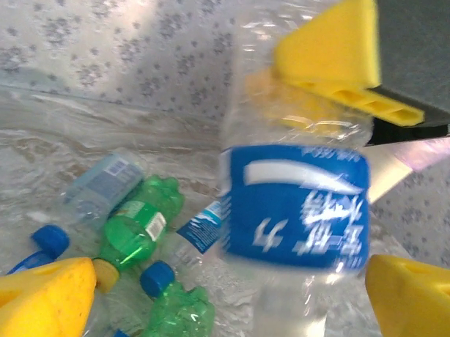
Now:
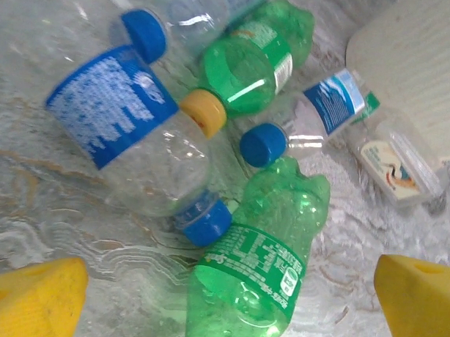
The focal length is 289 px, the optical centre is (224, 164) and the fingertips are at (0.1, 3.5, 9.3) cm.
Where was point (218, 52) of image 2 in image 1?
[107, 229]
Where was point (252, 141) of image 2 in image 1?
[145, 280]
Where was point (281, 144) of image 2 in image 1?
[166, 274]
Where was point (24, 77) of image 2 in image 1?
out of view
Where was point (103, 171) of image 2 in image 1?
out of view
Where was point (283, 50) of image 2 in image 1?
[151, 212]
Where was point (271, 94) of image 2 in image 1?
[150, 243]
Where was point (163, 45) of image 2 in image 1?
[67, 240]
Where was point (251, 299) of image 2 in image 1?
out of view
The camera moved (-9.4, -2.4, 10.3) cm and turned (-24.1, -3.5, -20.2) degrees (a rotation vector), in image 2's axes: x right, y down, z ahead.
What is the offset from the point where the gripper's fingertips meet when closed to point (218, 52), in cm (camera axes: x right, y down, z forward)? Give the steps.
Same point in image 1: (107, 229)
Lens distortion: small
Corrected for the turn = (107, 229) rotated by (24.1, 3.5, 20.2) degrees = (131, 66)
Shift in x = 131 − 218 = -87 px
Pixels from centre = 131 − 224 = -93 px
Depth = (focal length × move right − pixels from centre × move ahead) / shift = (289 × (-9.4) − (-93) × 10.3) / (-87) = (-2716.6 − (-957.9)) / (-87) = -1758.7 / (-87) = 20.2 cm
Right of the camera = (x − centre x) × depth / focal length = (218 − 224) × 20.2 / 289 = -0.4 cm
Down from the camera = (y − centre y) × depth / focal length = (52 − 164) × 20.2 / 289 = -7.8 cm
From the fingertips = (right, down, depth) − fingertips = (-0.4, -7.8, 20.2) − (0.1, 3.5, 9.3) = (-0.5, -11.3, 10.9) cm
Between the fingers? no
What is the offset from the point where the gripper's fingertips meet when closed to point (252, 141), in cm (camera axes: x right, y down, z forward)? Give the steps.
Same point in image 1: (145, 280)
Lens distortion: small
Corrected for the turn = (145, 280) rotated by (24.1, 3.5, 20.2) degrees = (155, 126)
Shift in x = 155 − 252 = -97 px
Pixels from centre = 155 − 224 = -69 px
Depth = (focal length × move right − pixels from centre × move ahead) / shift = (289 × (-9.4) − (-69) × 10.3) / (-97) = (-2716.6 − (-710.7)) / (-97) = -2005.9 / (-97) = 20.7 cm
Right of the camera = (x − centre x) × depth / focal length = (252 − 224) × 20.7 / 289 = 2.0 cm
Down from the camera = (y − centre y) × depth / focal length = (141 − 164) × 20.7 / 289 = -1.6 cm
From the fingertips = (right, down, depth) − fingertips = (2.0, -1.6, 20.7) − (0.1, 3.5, 9.3) = (1.9, -5.1, 11.4) cm
Between the fingers? no
